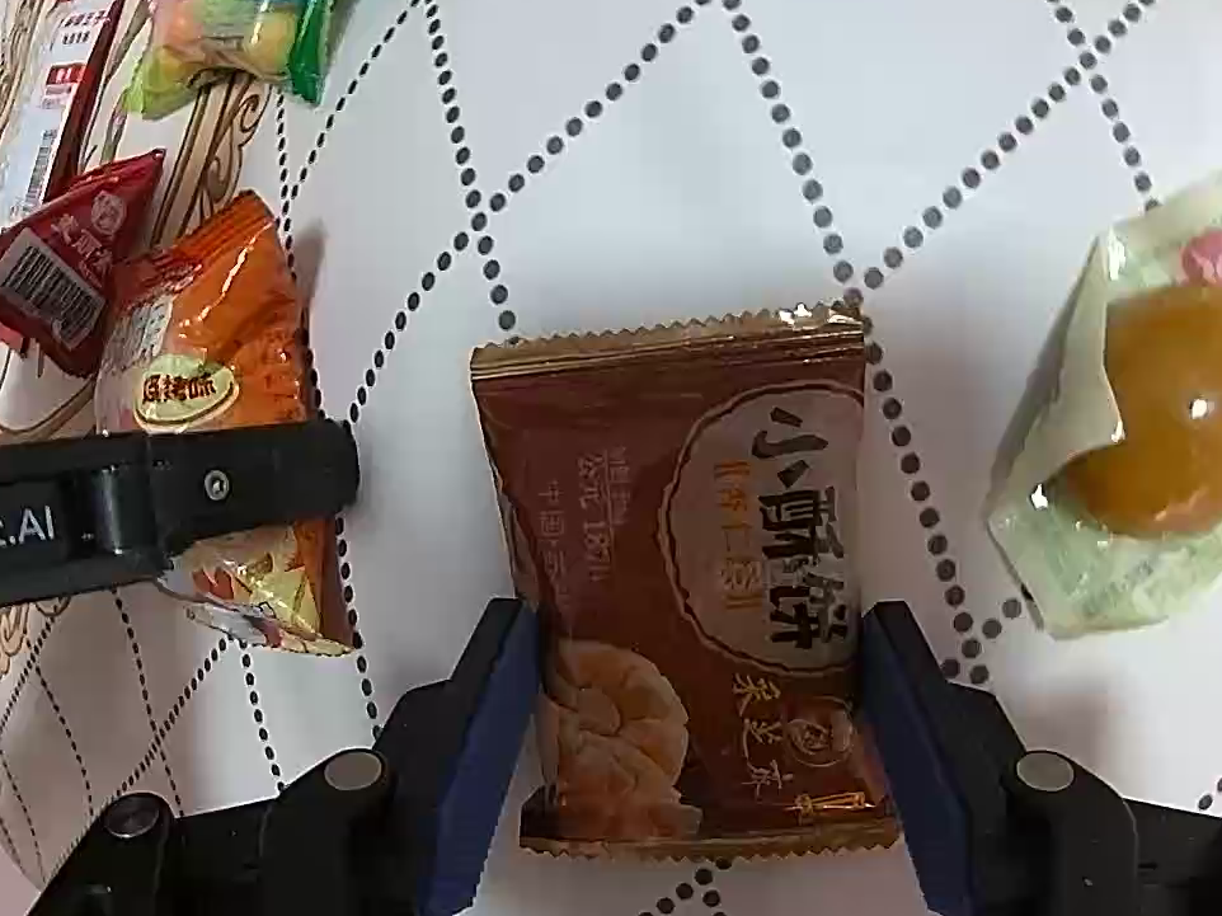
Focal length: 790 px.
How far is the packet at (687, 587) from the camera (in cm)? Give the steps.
True size ≈ 4.9 cm
Opposite edges: (529, 599), (853, 576)
Size in the image = √((853 − 529)² + (599 − 576)²) = 325 px
Distance = focal length × true size / size in the image = 790 × 4.9 / 325 = 11.9 cm
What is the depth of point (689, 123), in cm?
13.0
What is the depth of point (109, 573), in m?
0.091
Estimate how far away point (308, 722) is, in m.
0.159
